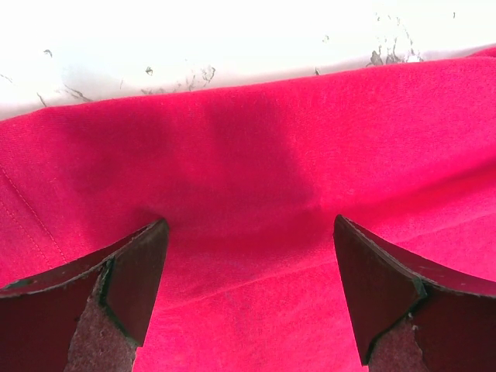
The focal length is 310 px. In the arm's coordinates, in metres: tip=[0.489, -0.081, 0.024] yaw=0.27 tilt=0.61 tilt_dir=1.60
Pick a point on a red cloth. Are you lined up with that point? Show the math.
Red cloth: pixel (250, 170)
Where the gripper would land, going straight down: (248, 224)
Gap right in the image ≈ 0.000 m
Gap up in the image ≈ 0.028 m
Image right, in the arm's axes = (cos(yaw), sin(yaw)) = (cos(0.27), sin(0.27)) = (0.964, 0.267)
Image up, in the arm's axes = (-sin(yaw), cos(yaw)) = (-0.267, 0.964)
Move = gap right · image right + gap up · image up = 0.000 · (0.964, 0.267) + 0.028 · (-0.267, 0.964) = (-0.007, 0.027) m
New position = tip + move = (0.489, -0.081) + (-0.007, 0.027) = (0.482, -0.054) m
Length of the move = √((-0.007)² + 0.027²) = 0.028 m
Lined up (within 0.02 m)? 0.028 ≥ 0.02, so no
